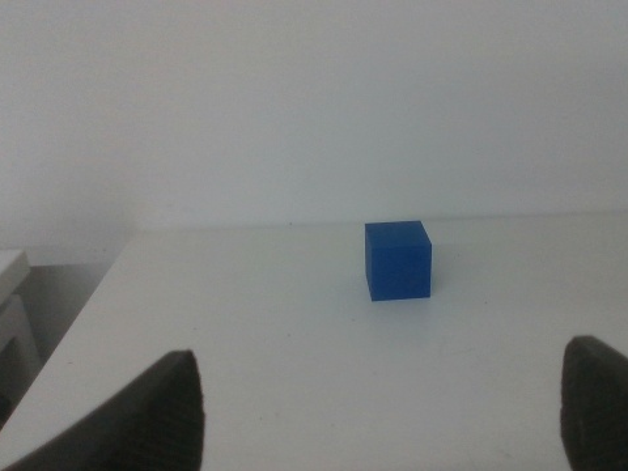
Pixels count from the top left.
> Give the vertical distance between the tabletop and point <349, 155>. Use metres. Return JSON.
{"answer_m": 0.078}
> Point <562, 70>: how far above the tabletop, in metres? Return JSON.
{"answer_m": 0.157}
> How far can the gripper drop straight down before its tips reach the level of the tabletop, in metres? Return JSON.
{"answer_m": 0.187}
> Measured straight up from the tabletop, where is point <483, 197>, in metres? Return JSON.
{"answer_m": 0.022}
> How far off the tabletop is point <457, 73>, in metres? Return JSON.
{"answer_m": 0.159}
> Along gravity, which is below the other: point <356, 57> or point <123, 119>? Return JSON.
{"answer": "point <123, 119>"}
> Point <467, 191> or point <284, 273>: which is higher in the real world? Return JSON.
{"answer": "point <467, 191>"}
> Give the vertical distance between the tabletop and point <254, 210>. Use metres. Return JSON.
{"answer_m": 0.019}
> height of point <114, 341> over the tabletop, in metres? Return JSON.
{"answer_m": 0.000}
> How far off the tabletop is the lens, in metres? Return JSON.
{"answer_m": 0.264}
